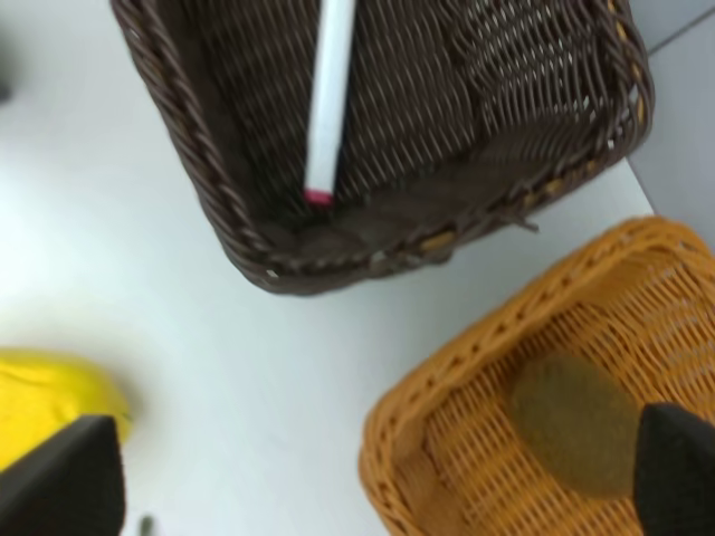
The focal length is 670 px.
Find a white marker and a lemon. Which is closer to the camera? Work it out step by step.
White marker: at (333, 55), depth ≈ 33.4 cm
Lemon: at (48, 388), depth ≈ 27.2 cm
Comparison: 27.2 < 33.4
Answer: lemon
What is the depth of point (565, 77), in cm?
30.6
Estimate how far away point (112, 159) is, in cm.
33.7
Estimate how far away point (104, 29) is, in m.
0.34
